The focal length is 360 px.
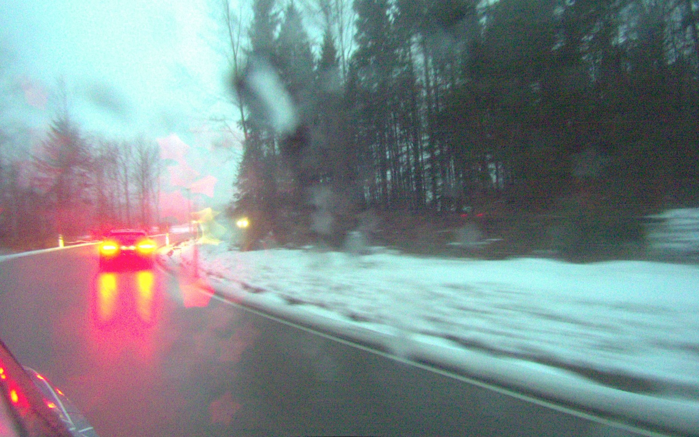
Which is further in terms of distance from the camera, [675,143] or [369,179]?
[369,179]

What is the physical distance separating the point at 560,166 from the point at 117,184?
55664mm

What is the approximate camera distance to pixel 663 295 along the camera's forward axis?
14.6ft

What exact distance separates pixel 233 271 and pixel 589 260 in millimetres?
9952

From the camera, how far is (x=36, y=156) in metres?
48.0

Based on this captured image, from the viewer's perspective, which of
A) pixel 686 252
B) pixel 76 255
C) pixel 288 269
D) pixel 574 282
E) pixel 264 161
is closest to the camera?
pixel 574 282

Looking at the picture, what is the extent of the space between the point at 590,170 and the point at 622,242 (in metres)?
4.73

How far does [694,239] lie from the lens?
302 inches

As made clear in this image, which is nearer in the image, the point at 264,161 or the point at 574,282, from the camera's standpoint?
the point at 574,282

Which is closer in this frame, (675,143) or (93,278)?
(93,278)

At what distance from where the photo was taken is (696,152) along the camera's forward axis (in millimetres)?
14450

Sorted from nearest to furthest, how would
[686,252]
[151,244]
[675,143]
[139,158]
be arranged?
[686,252]
[151,244]
[675,143]
[139,158]

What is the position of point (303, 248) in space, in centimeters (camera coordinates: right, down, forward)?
(-163, 121, 1464)

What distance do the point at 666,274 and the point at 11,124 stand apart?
144 ft

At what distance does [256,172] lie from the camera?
1216 inches

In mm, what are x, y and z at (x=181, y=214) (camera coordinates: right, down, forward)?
(-5208, -81, 11627)

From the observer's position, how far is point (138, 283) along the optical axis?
12.7 meters

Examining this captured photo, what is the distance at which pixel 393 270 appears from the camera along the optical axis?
25.2 feet

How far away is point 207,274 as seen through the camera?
13.8 meters

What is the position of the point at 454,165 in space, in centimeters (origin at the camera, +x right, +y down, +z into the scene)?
(689, -317, 2268)

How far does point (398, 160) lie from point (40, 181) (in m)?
45.4

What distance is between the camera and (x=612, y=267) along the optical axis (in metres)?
5.56

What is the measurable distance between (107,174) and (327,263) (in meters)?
43.0
